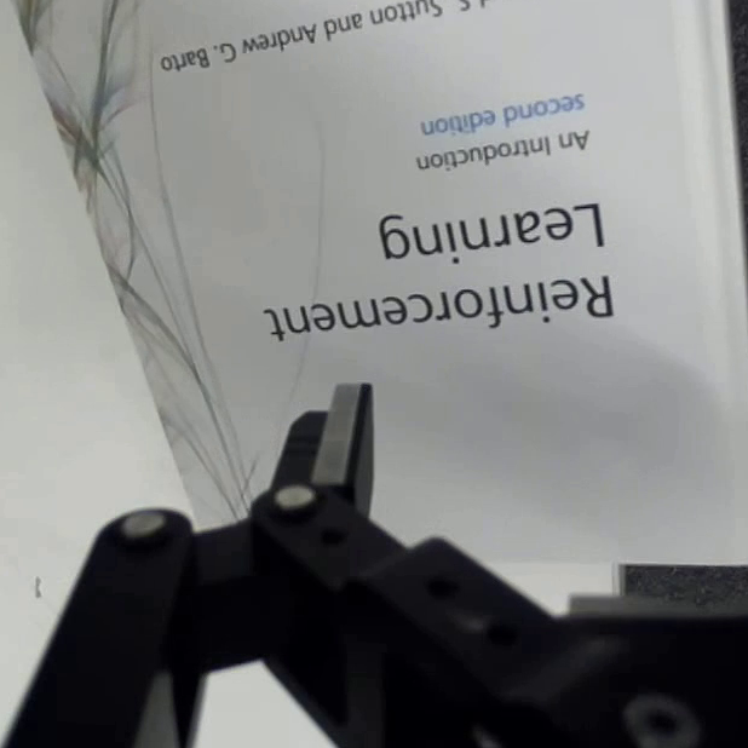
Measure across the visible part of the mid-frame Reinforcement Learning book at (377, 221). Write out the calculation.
True size ≈ 18.0 cm
Opposite edges: (96, 237), (737, 201)
Size in pixels = √((737 - 96)² + (237 - 201)²) = 642 px
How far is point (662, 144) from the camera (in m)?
0.19
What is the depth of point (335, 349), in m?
0.24
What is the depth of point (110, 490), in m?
0.35
